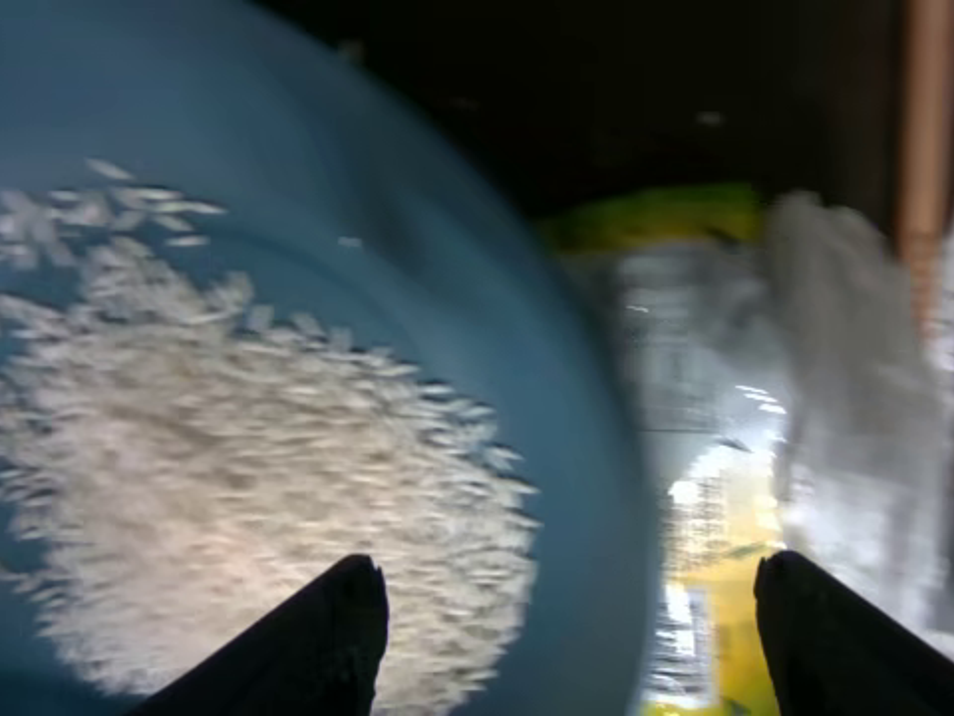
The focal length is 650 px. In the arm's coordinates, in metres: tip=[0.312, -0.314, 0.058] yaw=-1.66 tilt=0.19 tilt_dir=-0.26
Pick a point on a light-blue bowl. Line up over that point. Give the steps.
Light-blue bowl: at (177, 88)
Where the gripper would land: (553, 454)
Error right in the image: about -0.071 m
Error up in the image: about 0.074 m
Image right, in the arm's axes = (cos(yaw), sin(yaw)) = (cos(-1.66), sin(-1.66)) = (-0.089, -0.996)
Image up, in the arm's axes = (-sin(yaw), cos(yaw)) = (0.996, -0.089)
Move = error right * image right + error up * image up = -0.071 * (-0.089, -0.996) + 0.074 * (0.996, -0.089) = (0.080, 0.064) m
New position = tip + move = (0.312, -0.314) + (0.080, 0.064) = (0.392, -0.250) m
Distance to move = sqrt(0.080^2 + 0.064^2) = 0.102 m
Already lined up (within 0.02 m)? 0.102 >= 0.02, so no
